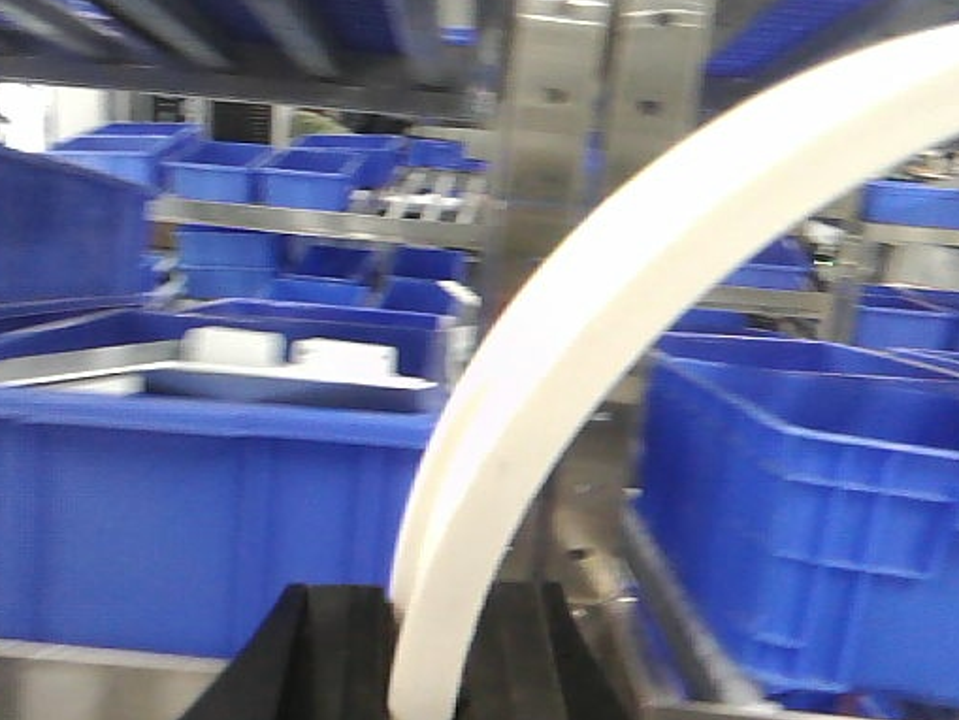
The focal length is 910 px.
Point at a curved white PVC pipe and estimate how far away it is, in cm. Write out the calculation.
Position in the image: (615, 274)
Edges: (397, 617), (922, 32)
Apparent span = √((922 − 397)² + (617 − 32)²) = 786 px
True span ≈ 8.3 cm
Distance from the camera = focal length × true span ÷ apparent span = 910 × 8.3 ÷ 786 = 9.6 cm
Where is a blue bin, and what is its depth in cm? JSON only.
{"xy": [146, 500], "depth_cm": 54.2}
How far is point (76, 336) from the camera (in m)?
0.83
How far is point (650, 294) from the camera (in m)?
0.09
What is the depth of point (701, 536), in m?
0.66
